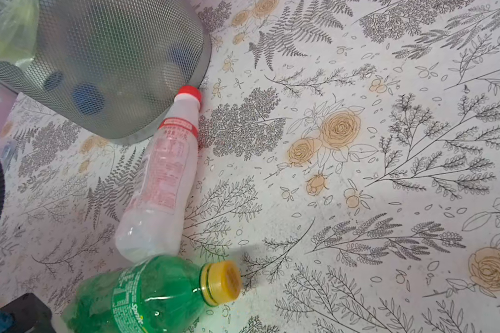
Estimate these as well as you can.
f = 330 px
1. Printing this photo line by line beginning at the top, would the yellow cap seen at <221, 282> start printing later than the red cap seen at <190, 91>?
(1) yes
(2) no
(1)
2. Would the red cap seen at <190, 91> need a longer hook than the yellow cap seen at <221, 282> to pull it in to the camera?
(1) yes
(2) no
(1)
